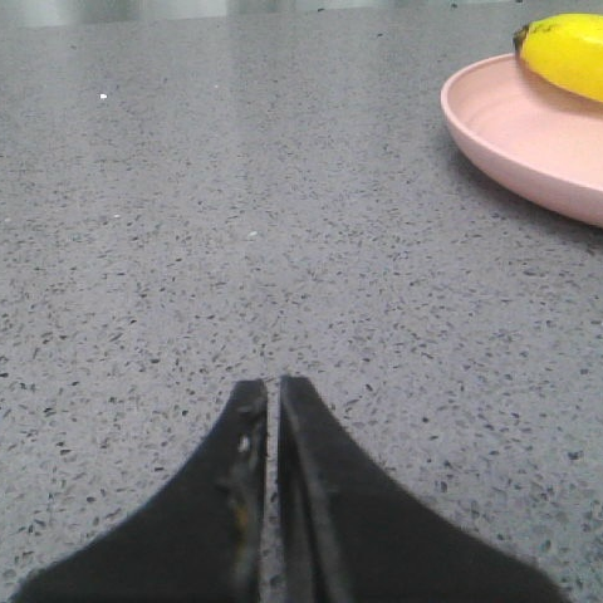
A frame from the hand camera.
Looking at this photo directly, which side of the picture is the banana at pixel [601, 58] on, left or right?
right
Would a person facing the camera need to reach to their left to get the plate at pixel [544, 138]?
yes
